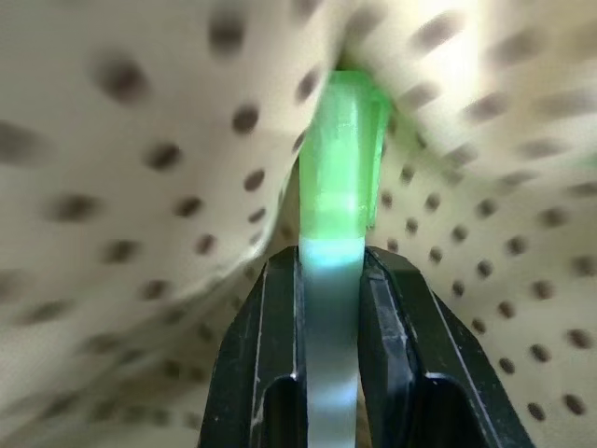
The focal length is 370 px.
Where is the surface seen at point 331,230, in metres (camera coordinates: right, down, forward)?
(0.008, 0.001, 0.083)

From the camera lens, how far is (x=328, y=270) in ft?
0.28

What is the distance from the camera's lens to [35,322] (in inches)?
2.54

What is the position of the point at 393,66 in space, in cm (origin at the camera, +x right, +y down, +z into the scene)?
(1.9, -3.1, 7.1)

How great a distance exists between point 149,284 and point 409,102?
6.8 centimetres

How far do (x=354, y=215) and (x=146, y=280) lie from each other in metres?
0.05

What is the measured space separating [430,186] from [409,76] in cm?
3.9

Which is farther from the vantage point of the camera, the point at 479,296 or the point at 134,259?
the point at 479,296

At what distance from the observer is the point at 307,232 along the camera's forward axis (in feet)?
0.28

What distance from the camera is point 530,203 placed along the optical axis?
0.282ft

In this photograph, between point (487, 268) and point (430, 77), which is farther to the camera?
point (487, 268)

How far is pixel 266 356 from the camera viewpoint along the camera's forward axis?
0.06m

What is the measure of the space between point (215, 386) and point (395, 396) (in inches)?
1.18

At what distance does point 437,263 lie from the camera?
10.7 cm

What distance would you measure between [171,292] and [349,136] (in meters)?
0.05

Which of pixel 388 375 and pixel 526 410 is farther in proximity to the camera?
pixel 526 410

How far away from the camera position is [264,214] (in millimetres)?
94

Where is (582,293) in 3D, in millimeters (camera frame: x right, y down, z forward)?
(66, 16, 83)

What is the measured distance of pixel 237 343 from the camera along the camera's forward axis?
2.58 inches

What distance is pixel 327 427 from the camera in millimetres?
95
